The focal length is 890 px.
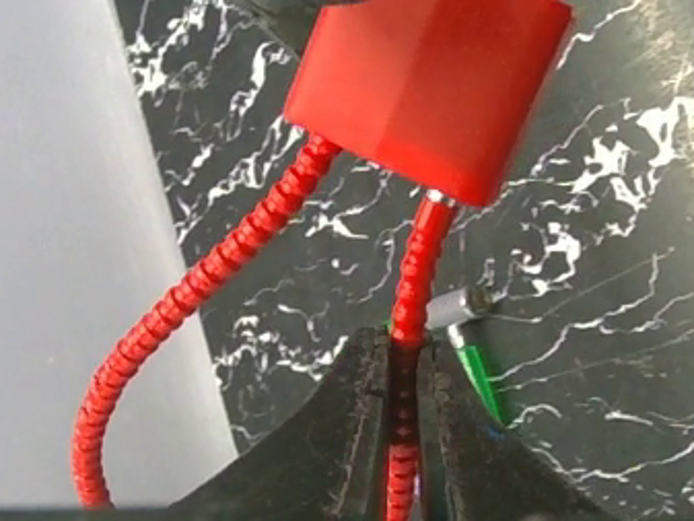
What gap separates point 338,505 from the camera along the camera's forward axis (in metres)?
0.08

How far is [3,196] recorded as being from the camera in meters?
0.73

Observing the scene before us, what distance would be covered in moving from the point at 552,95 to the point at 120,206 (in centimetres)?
44.9

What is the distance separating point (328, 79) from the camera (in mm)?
124

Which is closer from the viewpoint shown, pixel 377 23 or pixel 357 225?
pixel 377 23

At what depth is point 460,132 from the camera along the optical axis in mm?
121

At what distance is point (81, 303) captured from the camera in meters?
0.74

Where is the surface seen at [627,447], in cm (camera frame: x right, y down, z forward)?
(14.6, 9.7, 45.3)

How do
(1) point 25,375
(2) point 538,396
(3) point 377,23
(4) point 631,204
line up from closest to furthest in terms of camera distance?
(3) point 377,23
(4) point 631,204
(2) point 538,396
(1) point 25,375

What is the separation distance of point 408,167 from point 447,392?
3.2cm

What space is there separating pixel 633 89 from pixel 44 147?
521 mm

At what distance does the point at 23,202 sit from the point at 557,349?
46.6cm

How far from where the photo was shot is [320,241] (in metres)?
0.63

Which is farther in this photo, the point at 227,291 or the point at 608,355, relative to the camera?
the point at 227,291

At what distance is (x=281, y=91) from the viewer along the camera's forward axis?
64.0cm

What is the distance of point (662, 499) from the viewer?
441 mm

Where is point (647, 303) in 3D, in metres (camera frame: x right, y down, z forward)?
(0.150, 0.021, 0.434)

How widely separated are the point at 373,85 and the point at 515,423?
0.42 metres

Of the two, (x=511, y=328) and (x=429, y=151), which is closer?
(x=429, y=151)

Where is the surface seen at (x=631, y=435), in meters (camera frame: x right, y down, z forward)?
(0.147, 0.090, 0.451)

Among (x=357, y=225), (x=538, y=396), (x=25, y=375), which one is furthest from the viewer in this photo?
(x=25, y=375)

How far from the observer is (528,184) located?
1.582 ft

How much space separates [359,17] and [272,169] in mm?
545
